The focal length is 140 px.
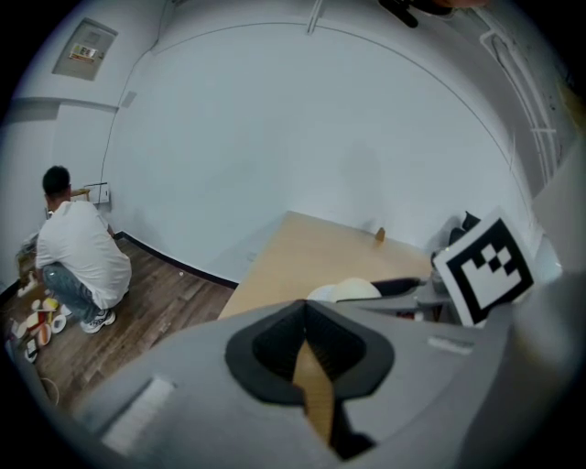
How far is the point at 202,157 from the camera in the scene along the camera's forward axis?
67.1 centimetres

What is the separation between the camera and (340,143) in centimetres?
62.9

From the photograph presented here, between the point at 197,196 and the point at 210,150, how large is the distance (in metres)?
0.295

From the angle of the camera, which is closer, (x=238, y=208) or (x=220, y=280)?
(x=238, y=208)

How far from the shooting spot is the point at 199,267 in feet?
3.105

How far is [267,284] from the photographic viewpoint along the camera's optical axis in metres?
0.240

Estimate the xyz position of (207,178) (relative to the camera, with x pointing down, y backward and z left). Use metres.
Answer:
(-0.339, -0.715, 0.537)

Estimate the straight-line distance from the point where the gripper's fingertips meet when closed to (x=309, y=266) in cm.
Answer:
22.6

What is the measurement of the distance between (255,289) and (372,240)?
62.9 centimetres

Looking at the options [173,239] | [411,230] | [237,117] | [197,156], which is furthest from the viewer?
[173,239]

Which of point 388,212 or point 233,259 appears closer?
point 388,212

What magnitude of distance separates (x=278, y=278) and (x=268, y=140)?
2.305 ft

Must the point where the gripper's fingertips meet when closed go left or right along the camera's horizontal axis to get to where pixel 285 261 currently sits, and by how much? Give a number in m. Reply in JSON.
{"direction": "left", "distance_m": 0.035}

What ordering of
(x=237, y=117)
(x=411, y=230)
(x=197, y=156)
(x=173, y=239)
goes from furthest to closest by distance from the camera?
1. (x=173, y=239)
2. (x=411, y=230)
3. (x=197, y=156)
4. (x=237, y=117)

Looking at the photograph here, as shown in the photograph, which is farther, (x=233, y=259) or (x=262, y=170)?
(x=233, y=259)

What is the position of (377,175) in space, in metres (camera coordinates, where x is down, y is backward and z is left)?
(-0.328, -0.671, -0.451)

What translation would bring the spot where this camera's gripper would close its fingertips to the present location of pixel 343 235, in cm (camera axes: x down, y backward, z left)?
(-4.6, -49.6, -20.6)

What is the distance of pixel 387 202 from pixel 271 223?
699 mm

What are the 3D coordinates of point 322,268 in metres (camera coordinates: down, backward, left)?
(0.087, -0.338, -0.066)

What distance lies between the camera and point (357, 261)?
16.49 inches

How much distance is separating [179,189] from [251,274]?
3.041 ft

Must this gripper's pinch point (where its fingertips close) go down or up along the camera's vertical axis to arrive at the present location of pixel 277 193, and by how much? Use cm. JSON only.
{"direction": "up", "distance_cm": 27.7}

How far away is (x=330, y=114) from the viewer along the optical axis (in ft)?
1.898

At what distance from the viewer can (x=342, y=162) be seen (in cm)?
66.4

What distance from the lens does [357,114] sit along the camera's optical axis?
564mm

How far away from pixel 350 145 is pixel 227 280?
4.060ft

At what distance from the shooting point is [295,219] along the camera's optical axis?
64.4 centimetres
